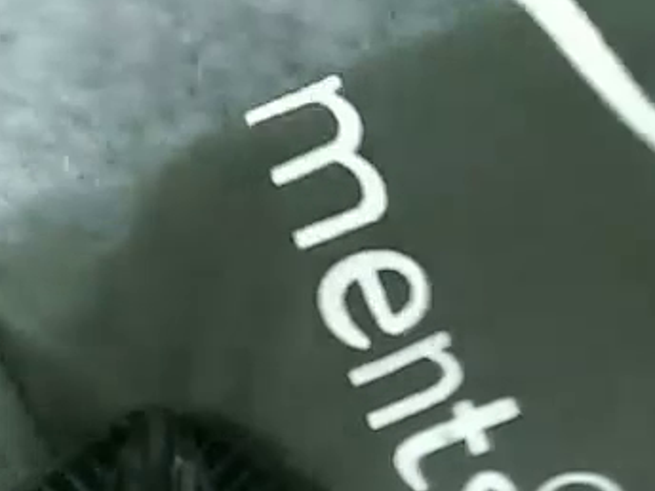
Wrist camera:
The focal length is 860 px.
please estimate depth for the surface at (345,358)
Measure in inches. 4.5 inches
Tell me the distance from the viewpoint to the surface at (183,313). Measure in inches. 4.5 inches
i need the depth for the surface at (435,446)
Measure in inches. 4.6 inches
What's the z-distance of the surface at (575,362) from the camera? Measure in inches. 4.6 inches
Are the camera and the surface at (635,0) separated by more than 7 inches? no
How far is the surface at (345,358) away from the surface at (183,313)? Measure in inches. 0.9 inches
So how far away from us is the surface at (134,356) in this picture? Measure in inches. 4.5 inches
